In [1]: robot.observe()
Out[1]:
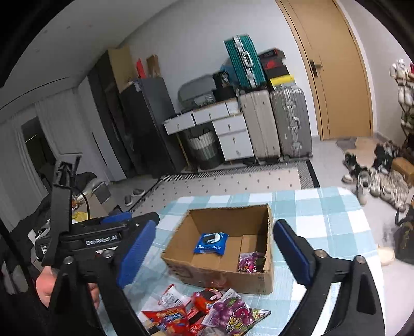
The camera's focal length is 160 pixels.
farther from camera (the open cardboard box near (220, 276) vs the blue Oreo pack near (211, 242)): the blue Oreo pack
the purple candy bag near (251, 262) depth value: 0.27 m
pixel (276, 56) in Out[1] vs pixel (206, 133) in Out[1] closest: pixel (276, 56) in Out[1]
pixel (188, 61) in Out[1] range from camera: 1.72 m
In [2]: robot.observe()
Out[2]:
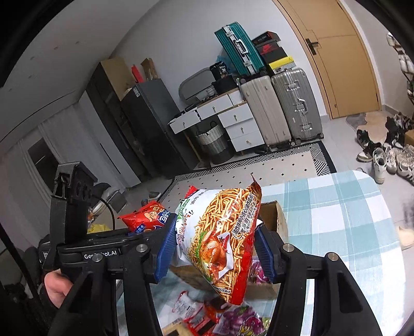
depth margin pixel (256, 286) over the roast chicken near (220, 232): 0.08 m
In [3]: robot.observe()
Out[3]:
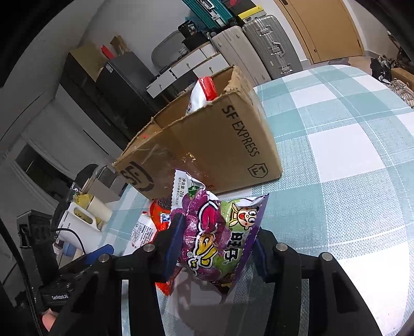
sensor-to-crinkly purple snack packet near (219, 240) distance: 0.09 m
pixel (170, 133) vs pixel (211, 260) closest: pixel (211, 260)
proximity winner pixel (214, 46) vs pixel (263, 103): pixel (263, 103)
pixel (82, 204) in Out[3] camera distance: 0.61 m
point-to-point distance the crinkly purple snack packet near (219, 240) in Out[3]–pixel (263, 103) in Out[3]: 0.28 m
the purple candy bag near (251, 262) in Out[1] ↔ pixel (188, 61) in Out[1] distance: 2.32 m
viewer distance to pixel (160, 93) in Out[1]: 1.90 m
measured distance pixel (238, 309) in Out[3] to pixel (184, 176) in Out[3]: 0.12 m
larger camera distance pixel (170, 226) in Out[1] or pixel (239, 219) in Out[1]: pixel (170, 226) in Out[1]
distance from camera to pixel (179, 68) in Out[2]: 1.77 m
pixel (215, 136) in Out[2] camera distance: 1.81 m
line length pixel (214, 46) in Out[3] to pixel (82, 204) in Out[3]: 1.65 m
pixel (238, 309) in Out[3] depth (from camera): 0.10 m
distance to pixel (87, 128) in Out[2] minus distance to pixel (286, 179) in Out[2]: 1.31 m
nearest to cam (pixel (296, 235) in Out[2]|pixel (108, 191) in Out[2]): pixel (296, 235) in Out[2]
